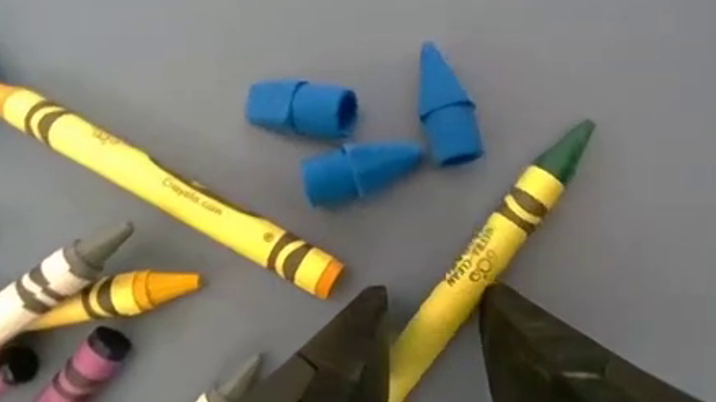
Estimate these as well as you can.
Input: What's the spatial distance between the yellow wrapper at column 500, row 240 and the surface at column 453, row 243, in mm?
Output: The actual distance between the yellow wrapper at column 500, row 240 and the surface at column 453, row 243 is close to 10 mm.
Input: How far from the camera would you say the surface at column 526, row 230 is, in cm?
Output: The depth of the surface at column 526, row 230 is 10.2 cm.
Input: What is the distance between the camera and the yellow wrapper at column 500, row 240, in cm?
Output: The yellow wrapper at column 500, row 240 appears at a camera distance of 10.2 cm.
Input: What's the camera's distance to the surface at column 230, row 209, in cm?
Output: From where the picture was taken, the surface at column 230, row 209 is about 10.9 cm away.
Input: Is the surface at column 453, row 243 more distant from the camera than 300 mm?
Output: no
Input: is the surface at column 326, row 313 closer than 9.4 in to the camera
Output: yes
